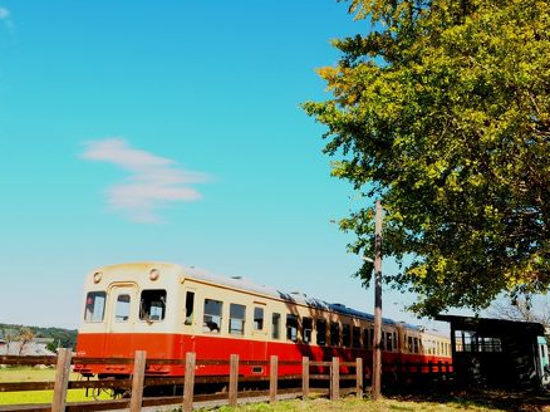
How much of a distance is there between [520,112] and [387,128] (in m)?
4.22

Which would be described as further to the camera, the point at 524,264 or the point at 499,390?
the point at 499,390

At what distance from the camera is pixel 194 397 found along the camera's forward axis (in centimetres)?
1322

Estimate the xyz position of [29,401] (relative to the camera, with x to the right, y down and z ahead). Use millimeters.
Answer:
(-8420, 6675, 20481)

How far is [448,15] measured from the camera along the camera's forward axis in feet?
52.2

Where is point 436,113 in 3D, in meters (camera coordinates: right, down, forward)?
(3.95, -2.26, 13.82)

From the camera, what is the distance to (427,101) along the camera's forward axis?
13980 millimetres

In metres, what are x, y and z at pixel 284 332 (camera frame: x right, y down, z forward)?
(0.34, 4.35, 20.21)

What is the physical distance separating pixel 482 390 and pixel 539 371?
4.16 meters

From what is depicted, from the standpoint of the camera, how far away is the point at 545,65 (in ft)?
42.6

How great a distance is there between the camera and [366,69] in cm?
1780

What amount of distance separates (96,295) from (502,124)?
12096 millimetres

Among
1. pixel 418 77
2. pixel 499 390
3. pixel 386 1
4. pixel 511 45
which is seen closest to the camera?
pixel 511 45

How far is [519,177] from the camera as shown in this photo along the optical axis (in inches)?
547

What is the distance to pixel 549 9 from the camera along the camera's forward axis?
1370 cm

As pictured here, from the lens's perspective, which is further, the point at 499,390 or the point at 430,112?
the point at 499,390

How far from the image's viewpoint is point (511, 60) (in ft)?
40.7

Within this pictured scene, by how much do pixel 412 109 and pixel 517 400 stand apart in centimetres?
1186

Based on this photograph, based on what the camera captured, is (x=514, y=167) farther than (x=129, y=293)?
No

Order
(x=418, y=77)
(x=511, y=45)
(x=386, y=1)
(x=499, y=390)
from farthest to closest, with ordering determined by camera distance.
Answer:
(x=499, y=390), (x=386, y=1), (x=418, y=77), (x=511, y=45)

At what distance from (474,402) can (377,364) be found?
126 inches

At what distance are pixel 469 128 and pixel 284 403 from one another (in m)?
8.74

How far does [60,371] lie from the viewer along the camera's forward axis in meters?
10.4
